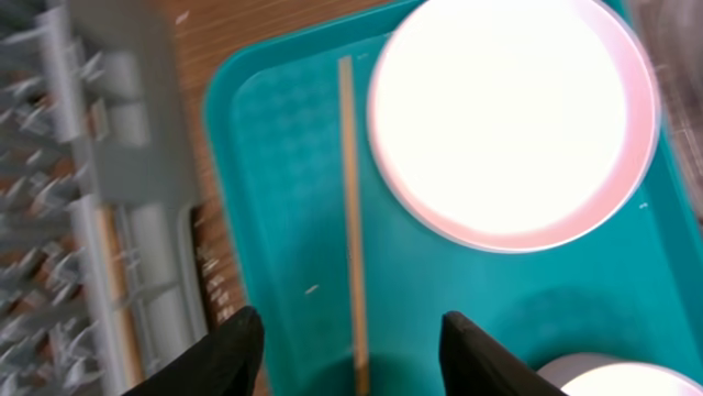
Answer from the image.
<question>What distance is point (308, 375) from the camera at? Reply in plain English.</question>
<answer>Around 25.9 cm.</answer>
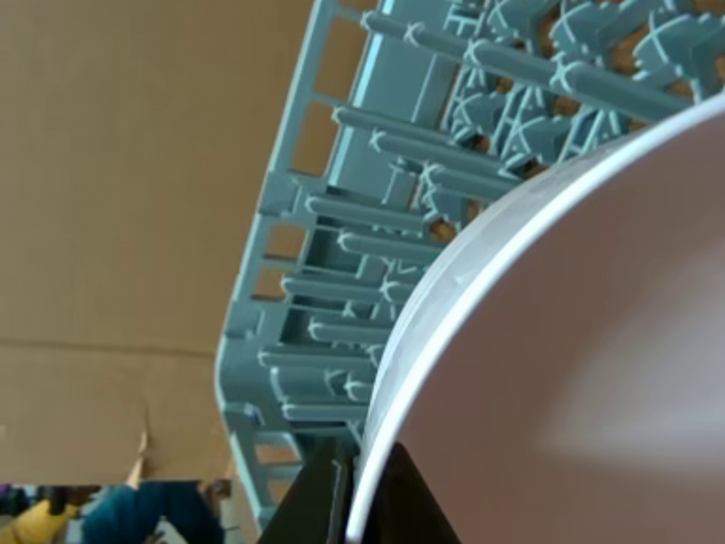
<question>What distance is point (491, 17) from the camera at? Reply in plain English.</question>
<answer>Around 32.5 cm.</answer>
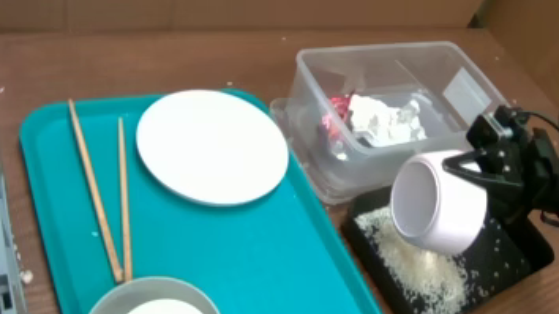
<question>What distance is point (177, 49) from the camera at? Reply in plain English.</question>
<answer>Around 78.9 cm.</answer>
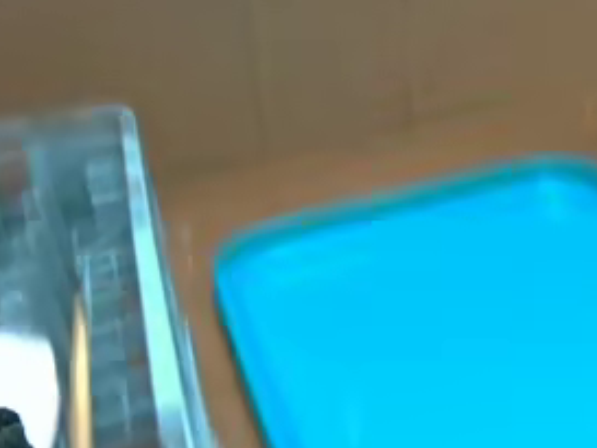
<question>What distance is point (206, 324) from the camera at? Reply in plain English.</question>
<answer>Around 43.9 cm.</answer>
